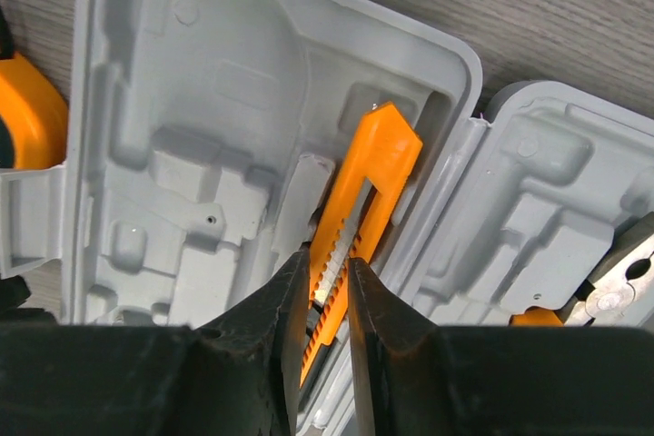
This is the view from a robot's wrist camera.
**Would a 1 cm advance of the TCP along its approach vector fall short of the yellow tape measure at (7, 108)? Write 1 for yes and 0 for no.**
1

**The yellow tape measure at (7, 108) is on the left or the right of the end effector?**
Left, I think.

